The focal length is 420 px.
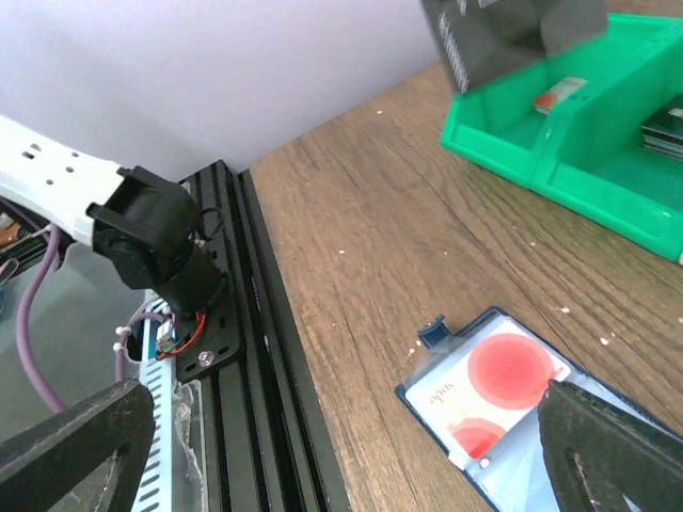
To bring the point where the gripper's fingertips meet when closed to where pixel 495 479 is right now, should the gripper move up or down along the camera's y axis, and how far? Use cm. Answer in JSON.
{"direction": "down", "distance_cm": 9.6}

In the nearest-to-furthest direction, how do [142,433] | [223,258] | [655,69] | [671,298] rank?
[142,433]
[671,298]
[655,69]
[223,258]

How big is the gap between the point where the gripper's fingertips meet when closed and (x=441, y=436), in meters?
0.204

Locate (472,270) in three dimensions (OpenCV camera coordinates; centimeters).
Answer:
(11.3, 1.2, 35.5)

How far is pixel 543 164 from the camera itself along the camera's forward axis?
33.8 centimetres

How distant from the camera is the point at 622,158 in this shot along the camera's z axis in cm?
36.6

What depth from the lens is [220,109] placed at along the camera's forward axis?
0.638 metres

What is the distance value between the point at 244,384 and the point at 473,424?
0.650ft

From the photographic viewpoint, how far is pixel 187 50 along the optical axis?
1.887 ft

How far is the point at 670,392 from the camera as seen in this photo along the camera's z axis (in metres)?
0.245

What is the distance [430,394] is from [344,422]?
0.228ft

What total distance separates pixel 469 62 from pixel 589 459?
0.448ft

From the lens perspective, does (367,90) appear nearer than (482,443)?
No

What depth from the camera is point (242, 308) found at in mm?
422

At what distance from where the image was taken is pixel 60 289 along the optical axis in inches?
23.70

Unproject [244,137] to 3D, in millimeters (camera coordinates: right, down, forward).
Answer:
(-154, -193, 676)

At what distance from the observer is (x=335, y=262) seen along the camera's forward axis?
1.394 ft

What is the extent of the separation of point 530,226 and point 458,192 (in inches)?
3.42

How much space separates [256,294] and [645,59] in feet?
1.311

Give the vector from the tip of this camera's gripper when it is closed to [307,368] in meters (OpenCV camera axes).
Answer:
(-0.029, 0.062, 0.263)

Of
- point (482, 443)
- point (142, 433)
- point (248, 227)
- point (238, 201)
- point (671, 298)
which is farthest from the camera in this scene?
point (238, 201)

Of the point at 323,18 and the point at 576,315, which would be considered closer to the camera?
the point at 576,315

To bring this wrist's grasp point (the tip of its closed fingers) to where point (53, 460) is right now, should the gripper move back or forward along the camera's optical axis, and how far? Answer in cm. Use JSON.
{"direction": "back", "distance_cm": 3.0}

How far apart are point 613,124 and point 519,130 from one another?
114 millimetres

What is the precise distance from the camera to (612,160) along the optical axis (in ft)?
1.206

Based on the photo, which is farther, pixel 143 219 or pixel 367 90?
pixel 367 90

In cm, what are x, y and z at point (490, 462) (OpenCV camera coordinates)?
(9.1, 12.4, 24.8)
